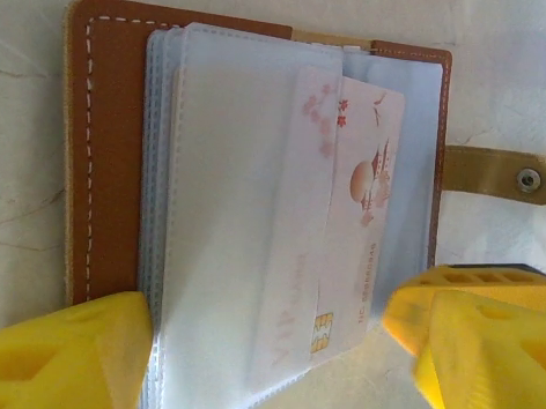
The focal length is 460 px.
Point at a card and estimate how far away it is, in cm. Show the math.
Pixel: (368, 109)
Endpoints: (330, 357), (374, 86)
Apparent span = √((374 - 330)² + (357 - 86)²) = 275 px
True span ≈ 8.6 cm
Depth = focal length · true span / apparent span = 460 · 8.6 / 275 = 14.4 cm
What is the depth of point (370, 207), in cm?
14.9
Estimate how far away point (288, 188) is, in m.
0.116
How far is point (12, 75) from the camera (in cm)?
7.6
